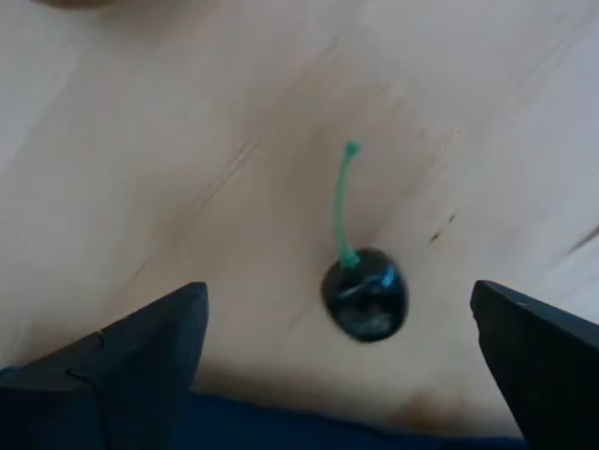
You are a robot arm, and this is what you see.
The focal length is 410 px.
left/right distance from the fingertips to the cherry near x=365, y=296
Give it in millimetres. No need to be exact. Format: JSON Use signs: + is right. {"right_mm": 9}
